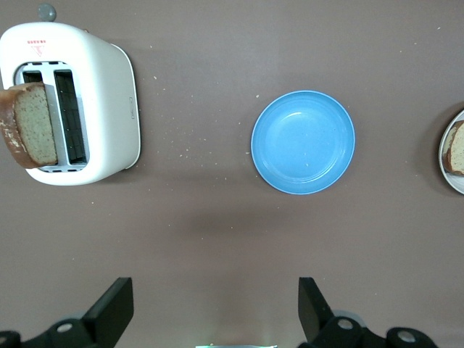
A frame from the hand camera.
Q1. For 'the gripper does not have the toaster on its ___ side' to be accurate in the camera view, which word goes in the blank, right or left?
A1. right

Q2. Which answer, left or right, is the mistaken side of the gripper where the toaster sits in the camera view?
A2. right

